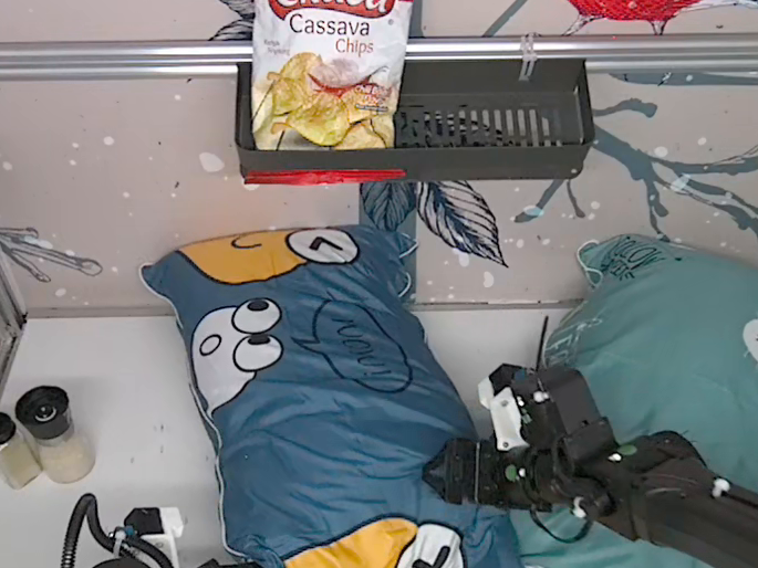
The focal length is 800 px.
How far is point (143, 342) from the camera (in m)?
1.236
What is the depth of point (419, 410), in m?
0.933
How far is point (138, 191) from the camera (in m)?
1.131
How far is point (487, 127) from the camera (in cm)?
108.3
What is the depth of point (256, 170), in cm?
93.1
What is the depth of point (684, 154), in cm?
109.1
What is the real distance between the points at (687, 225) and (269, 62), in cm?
66.4
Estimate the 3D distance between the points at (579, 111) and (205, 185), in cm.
50.4
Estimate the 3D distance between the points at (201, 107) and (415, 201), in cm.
32.4
